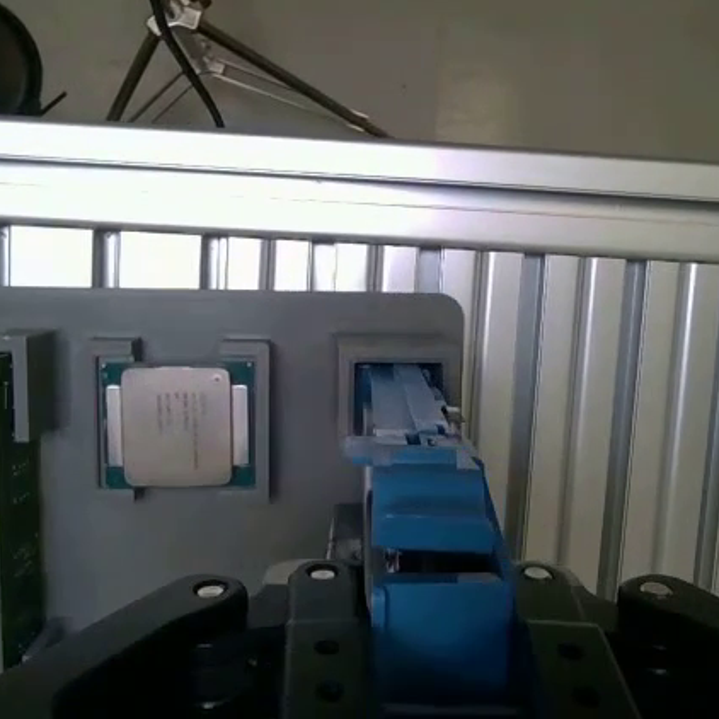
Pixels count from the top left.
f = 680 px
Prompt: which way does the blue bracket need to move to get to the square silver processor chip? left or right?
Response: Left.

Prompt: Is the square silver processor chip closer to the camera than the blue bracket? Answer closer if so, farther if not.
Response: Farther.

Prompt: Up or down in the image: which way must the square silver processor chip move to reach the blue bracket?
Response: Down.

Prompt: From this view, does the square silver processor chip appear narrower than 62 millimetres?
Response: Yes.

